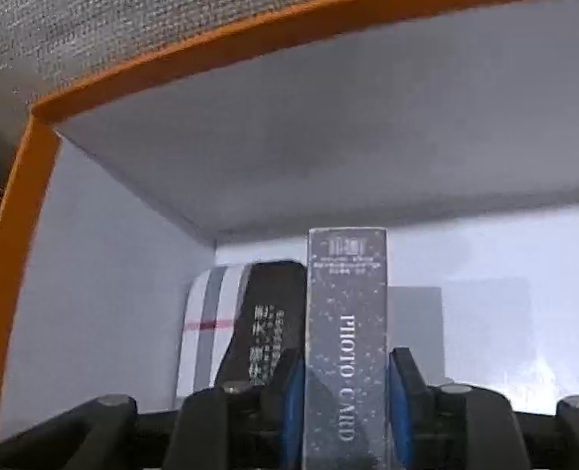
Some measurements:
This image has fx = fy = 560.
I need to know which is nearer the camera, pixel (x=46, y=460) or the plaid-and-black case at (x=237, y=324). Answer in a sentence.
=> Pixel (x=46, y=460) is closer to the camera.
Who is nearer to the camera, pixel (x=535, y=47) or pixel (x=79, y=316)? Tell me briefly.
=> Pixel (x=535, y=47), it seems.
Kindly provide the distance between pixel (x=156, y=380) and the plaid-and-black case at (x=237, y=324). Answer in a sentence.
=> I'd say 4.2 centimetres.
